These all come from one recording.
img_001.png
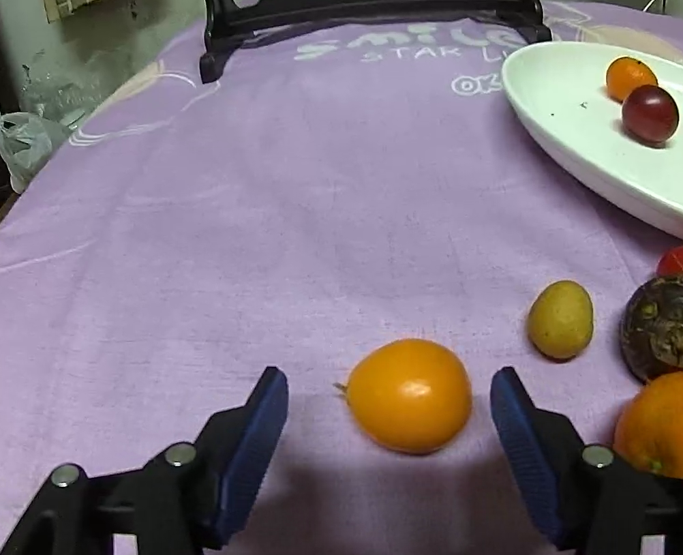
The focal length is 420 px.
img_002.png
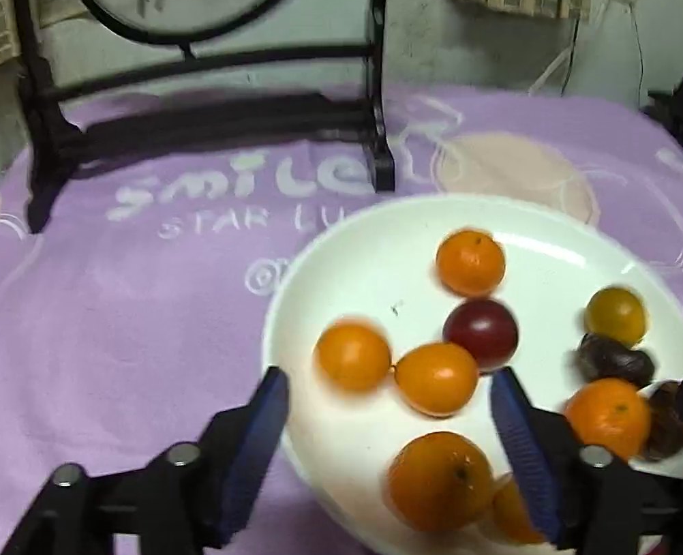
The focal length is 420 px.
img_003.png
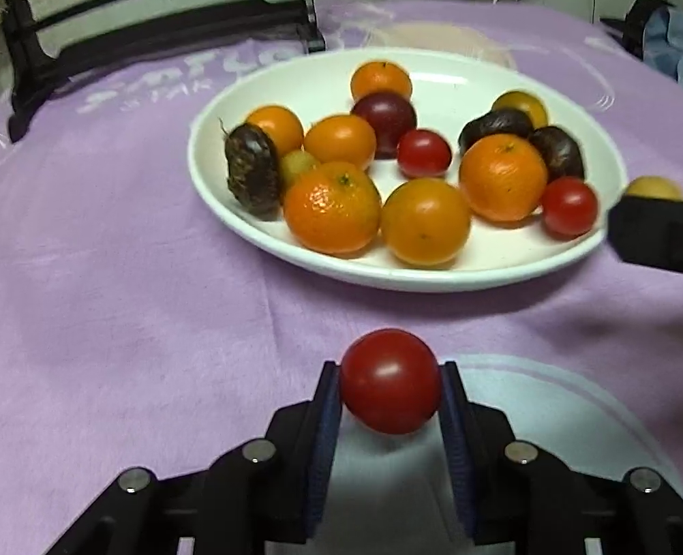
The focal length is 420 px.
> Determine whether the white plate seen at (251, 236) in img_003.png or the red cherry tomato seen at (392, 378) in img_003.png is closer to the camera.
That would be the red cherry tomato.
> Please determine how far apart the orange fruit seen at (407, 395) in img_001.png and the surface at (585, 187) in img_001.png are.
Around 160 mm, point to point.
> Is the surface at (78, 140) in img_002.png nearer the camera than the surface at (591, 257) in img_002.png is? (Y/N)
N.
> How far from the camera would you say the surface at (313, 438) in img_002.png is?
It's roughly 176 mm from the lens.
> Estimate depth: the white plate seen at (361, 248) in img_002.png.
I'd say 264 mm.
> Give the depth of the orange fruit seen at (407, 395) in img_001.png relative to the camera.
Roughly 113 mm.
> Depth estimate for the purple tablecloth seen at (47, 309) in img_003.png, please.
It's roughly 182 mm from the lens.
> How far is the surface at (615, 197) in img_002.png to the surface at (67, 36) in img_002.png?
That's roughly 1159 mm.
